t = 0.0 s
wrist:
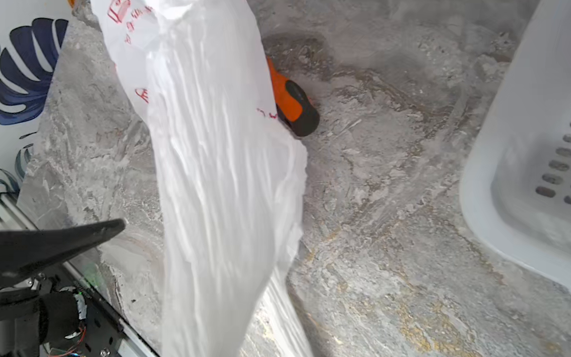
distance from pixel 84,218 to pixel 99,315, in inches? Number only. 5.5
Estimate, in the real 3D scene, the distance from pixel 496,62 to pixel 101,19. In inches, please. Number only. 12.0
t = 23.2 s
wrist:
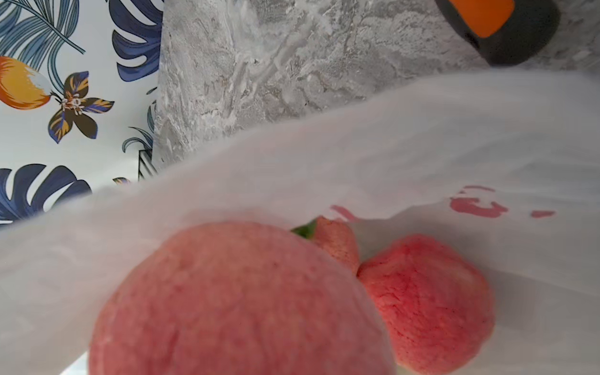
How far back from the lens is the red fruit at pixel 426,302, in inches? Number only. 6.8
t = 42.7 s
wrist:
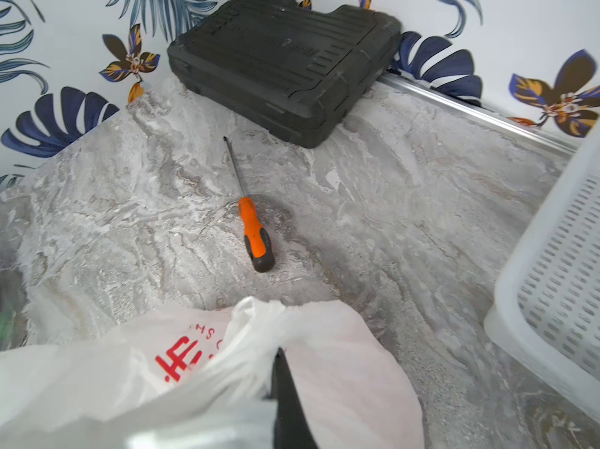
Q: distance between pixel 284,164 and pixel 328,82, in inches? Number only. 5.2
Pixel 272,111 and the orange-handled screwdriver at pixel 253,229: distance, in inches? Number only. 7.2
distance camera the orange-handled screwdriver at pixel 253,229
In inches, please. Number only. 12.9
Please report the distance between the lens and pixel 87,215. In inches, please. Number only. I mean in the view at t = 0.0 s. 18.5
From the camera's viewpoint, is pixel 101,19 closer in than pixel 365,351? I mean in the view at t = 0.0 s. yep
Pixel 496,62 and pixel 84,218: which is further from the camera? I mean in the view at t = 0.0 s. pixel 84,218
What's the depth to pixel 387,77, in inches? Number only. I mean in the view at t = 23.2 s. 9.5
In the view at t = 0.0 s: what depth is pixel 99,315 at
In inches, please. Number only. 17.0
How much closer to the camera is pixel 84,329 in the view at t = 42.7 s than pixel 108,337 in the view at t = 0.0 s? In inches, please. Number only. 4.8
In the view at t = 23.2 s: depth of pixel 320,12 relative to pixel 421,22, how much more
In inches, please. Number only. 2.2
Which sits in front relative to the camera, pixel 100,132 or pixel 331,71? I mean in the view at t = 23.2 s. pixel 331,71
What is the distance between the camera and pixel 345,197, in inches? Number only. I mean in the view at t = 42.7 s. 14.9
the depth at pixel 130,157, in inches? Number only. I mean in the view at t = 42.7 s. 17.3
